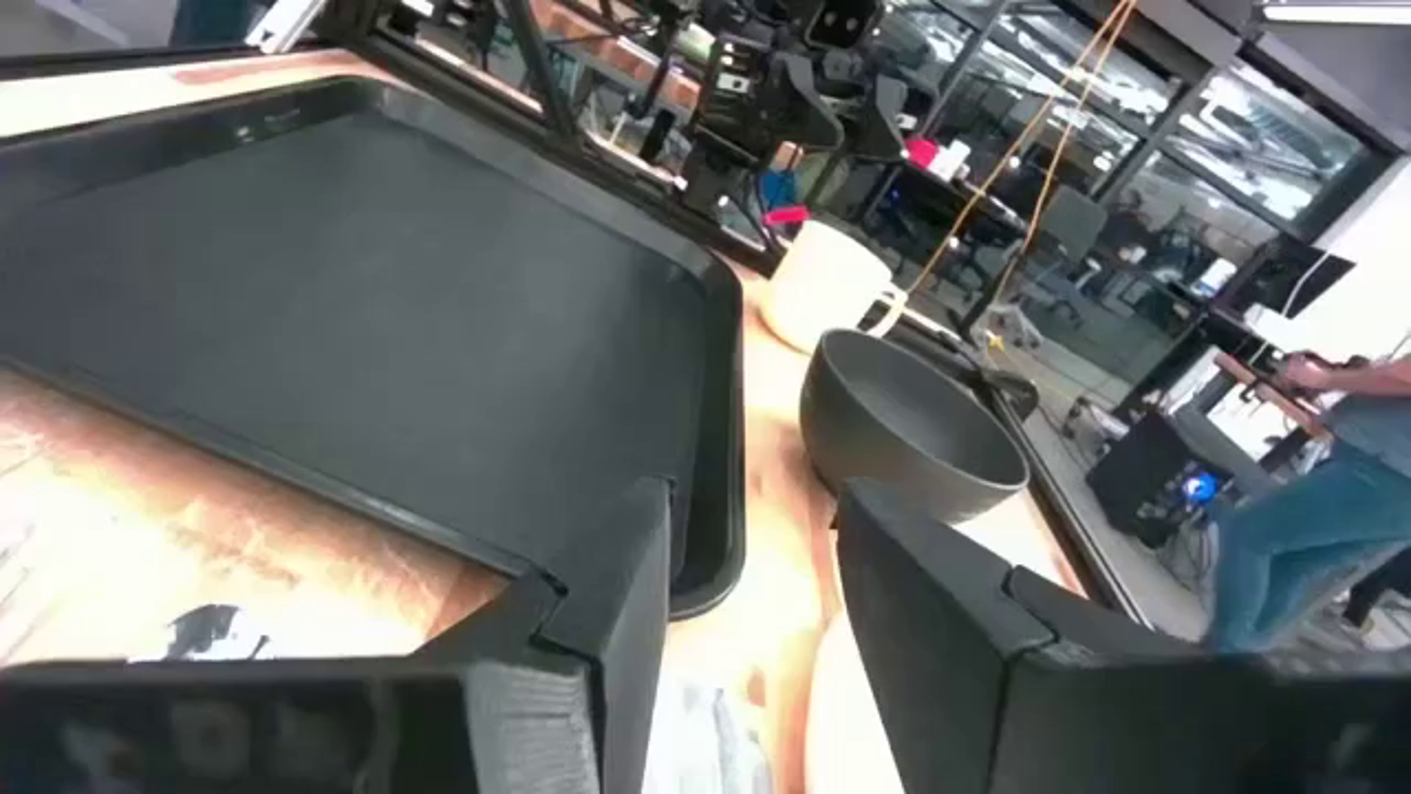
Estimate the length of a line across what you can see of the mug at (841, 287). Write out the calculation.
True size ≈ 10.1 cm
Edge pixels: (804, 351), (865, 248)
Size in the image = √((865 - 804)² + (351 - 248)²) = 120 px
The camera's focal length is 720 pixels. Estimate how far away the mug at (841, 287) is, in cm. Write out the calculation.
Distance = focal length · true size / size in the image = 720 · 10.1 / 120 = 60.6 cm
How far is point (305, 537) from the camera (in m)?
0.248
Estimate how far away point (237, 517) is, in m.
0.241
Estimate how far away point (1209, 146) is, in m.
4.042
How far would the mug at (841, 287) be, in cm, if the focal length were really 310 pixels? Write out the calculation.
Distance = focal length · true size / size in the image = 310 · 10.1 / 120 = 26.1 cm
